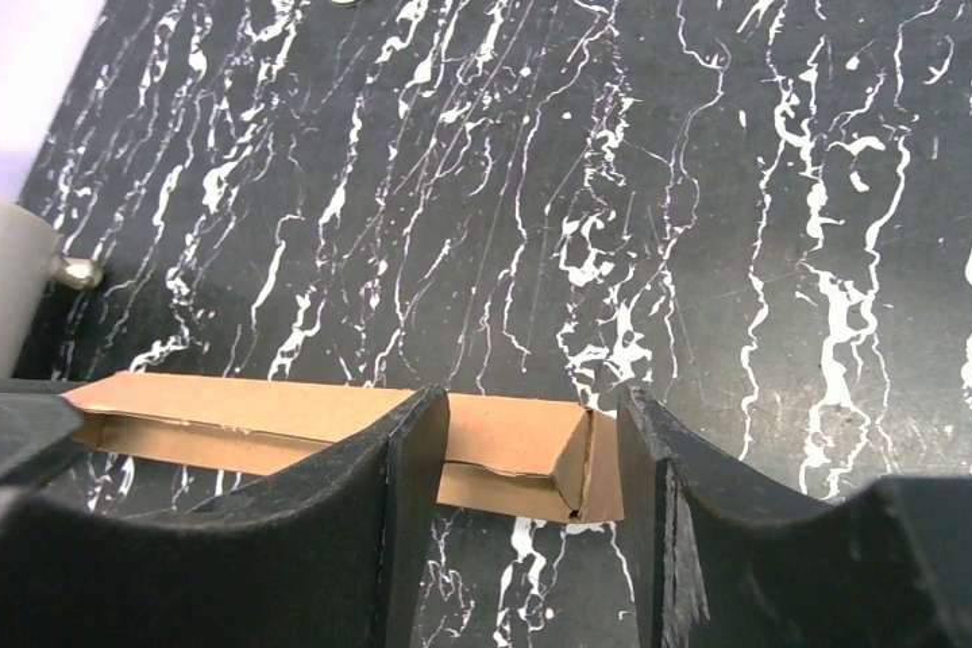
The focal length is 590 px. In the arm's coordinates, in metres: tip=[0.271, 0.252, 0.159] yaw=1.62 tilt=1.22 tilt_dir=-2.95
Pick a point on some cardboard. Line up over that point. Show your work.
Cardboard: at (532, 448)
Going straight down, the gripper lands at: (533, 401)
Offset right in the picture: about 0.002 m
Offset up in the picture: about -0.013 m
Picture right, in the arm's axes = (cos(yaw), sin(yaw)) = (cos(1.62), sin(1.62)) = (-0.049, 0.999)
Picture up, in the arm's axes = (-sin(yaw), cos(yaw)) = (-0.999, -0.049)
Move = offset right * picture right + offset up * picture up = 0.002 * (-0.049, 0.999) + (-0.013) * (-0.999, -0.049) = (0.013, 0.003) m
New position = tip + move = (0.271, 0.252) + (0.013, 0.003) = (0.284, 0.255) m
Distance to move = sqrt(0.013^2 + 0.003^2) = 0.013 m
Lined up to begin with (within 0.02 m)? 0.013 < 0.02, so yes
